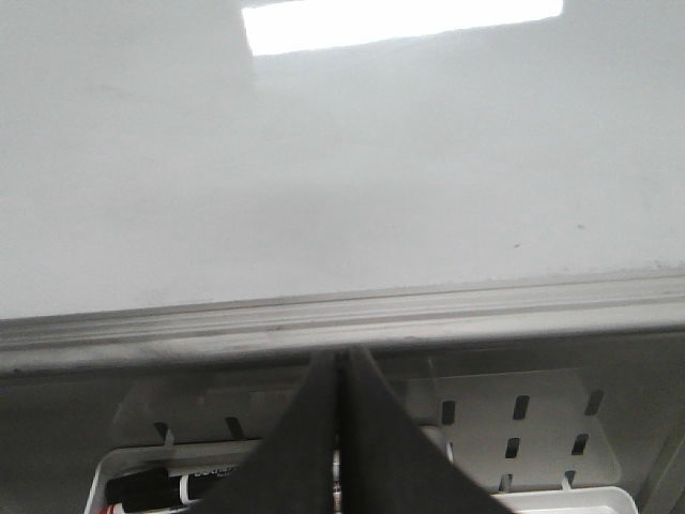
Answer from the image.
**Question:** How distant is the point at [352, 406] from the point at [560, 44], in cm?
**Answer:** Approximately 15.7cm.

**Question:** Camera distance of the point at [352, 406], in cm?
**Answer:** The depth is 8.9cm.

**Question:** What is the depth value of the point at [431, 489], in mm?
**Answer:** Maybe 65mm.

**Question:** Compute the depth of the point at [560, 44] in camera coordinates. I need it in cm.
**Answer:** The depth is 18.6cm.

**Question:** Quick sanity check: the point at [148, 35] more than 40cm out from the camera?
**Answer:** No.

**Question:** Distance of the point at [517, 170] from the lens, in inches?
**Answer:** Roughly 7.4in from the viewpoint.

